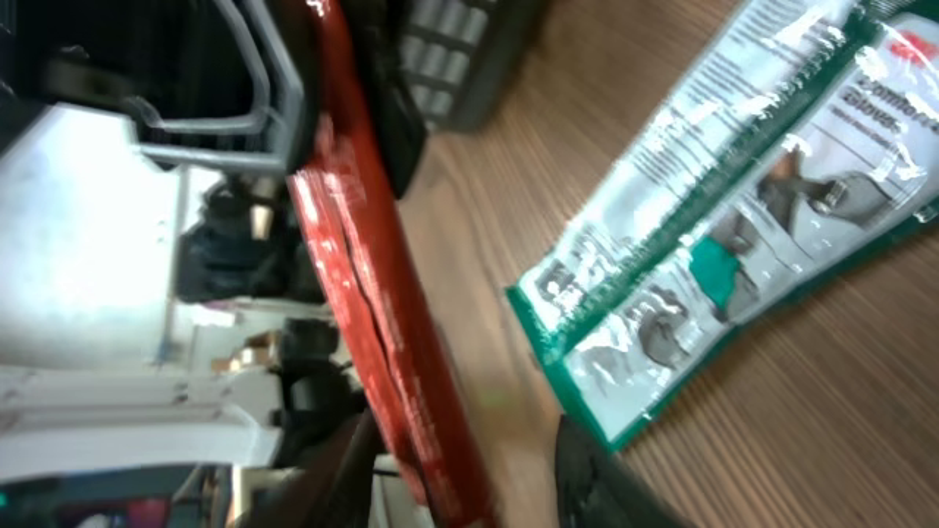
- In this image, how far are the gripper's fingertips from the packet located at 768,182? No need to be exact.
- ~20 centimetres
